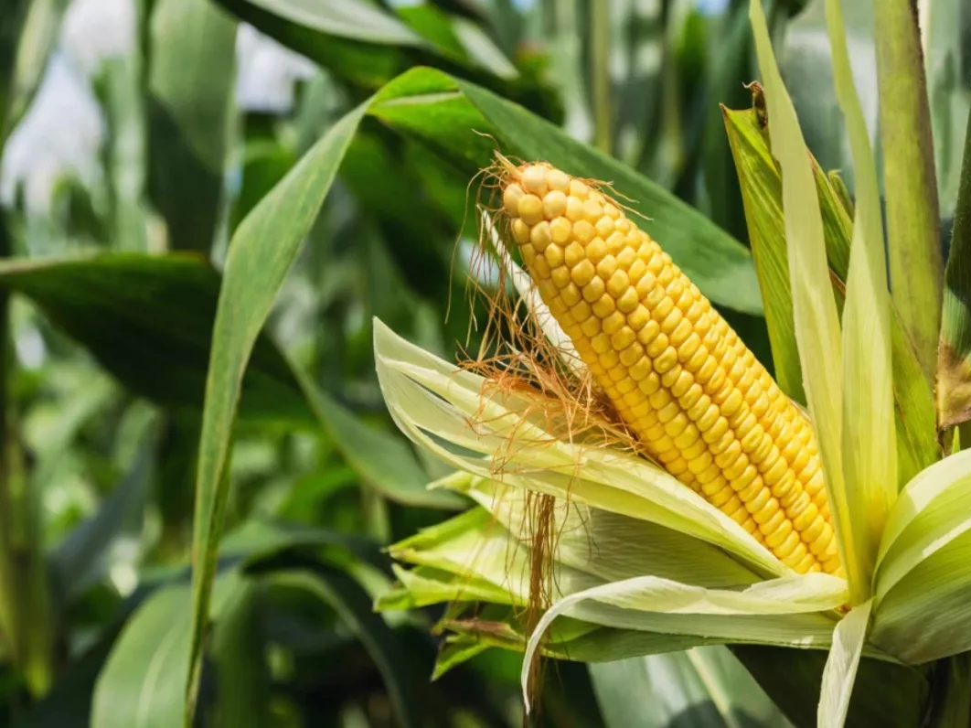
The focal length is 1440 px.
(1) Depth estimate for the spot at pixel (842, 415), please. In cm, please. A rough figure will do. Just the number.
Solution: 46
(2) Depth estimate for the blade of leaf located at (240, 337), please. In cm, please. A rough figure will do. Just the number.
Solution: 53
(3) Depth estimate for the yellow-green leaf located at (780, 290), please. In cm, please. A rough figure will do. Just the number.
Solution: 50
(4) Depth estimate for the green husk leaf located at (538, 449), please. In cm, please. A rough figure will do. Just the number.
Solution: 49
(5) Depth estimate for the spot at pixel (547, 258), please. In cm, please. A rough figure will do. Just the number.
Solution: 46
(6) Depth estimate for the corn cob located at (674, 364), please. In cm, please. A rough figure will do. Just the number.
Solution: 47
